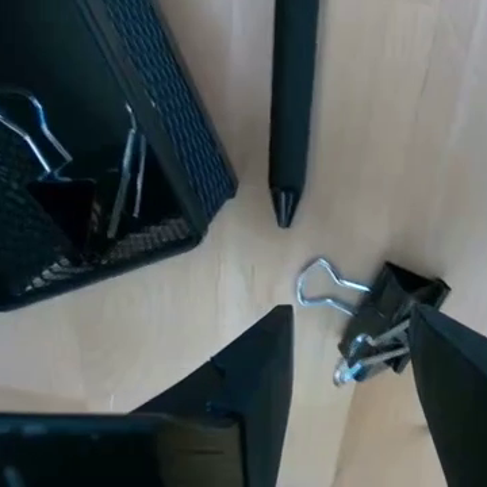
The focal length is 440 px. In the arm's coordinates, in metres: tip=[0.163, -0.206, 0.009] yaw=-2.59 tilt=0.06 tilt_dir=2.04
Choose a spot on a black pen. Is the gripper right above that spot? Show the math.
Black pen: pixel (294, 100)
Spot straight below the gripper: (334, 283)
Offset right in the picture ≈ -0.011 m
Offset up in the picture ≈ 0.053 m
Picture right, in the arm's axes = (cos(yaw), sin(yaw)) = (cos(-2.59), sin(-2.59)) = (-0.852, -0.524)
Picture up, in the arm's axes = (-sin(yaw), cos(yaw)) = (0.524, -0.852)
Move = offset right × picture right + offset up × picture up = -0.011 × (-0.852, -0.524) + 0.053 × (0.524, -0.852) = (0.037, -0.039) m
Goal = tip + move = (0.163, -0.206) + (0.037, -0.039) = (0.200, -0.245) m
Length of the move = √(0.037² + (-0.039)²) = 0.054 m
Lined up (within 0.02 m)? 0.054 ≥ 0.02, so no
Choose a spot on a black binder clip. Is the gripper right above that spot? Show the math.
Black binder clip: pixel (384, 325)
Spot straight below the gripper: (334, 283)
Offset right in the picture ≈ 0.014 m
Offset up in the picture ≈ -0.008 m
Picture right, in the arm's axes = (cos(yaw), sin(yaw)) = (cos(-2.59), sin(-2.59)) = (-0.852, -0.524)
Picture up, in the arm's axes = (-sin(yaw), cos(yaw)) = (0.524, -0.852)
Move = offset right × picture right + offset up × picture up = 0.014 × (-0.852, -0.524) + (-0.008) × (0.524, -0.852) = (-0.016, -0.001) m
Goal = tip + move = (0.163, -0.206) + (-0.016, -0.001) = (0.147, -0.207) m
Length of the move = √((-0.016)² + (-0.001)²) = 0.016 m
Lined up (within 0.02 m)? 0.016 < 0.02, so yes
